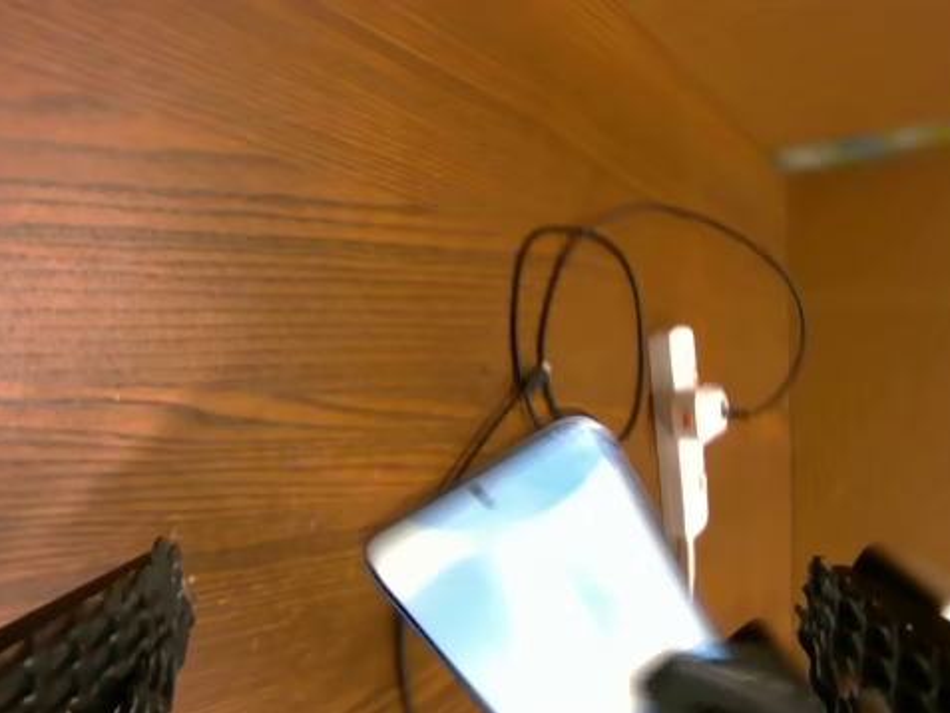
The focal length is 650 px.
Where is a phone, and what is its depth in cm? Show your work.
Position in the image: (526, 570)
Edge pixels: (449, 664), (659, 530)
Apparent size = √((659 − 449)² + (664 − 530)²) = 249 px
Real size ≈ 7.7 cm
Distance = focal length × real size ÷ apparent size = 650 × 7.7 ÷ 249 = 20.1 cm
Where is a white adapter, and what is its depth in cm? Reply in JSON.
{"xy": [690, 405], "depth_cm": 59.9}
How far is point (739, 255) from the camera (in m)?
0.830
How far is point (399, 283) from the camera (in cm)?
38.8
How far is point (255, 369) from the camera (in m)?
0.316
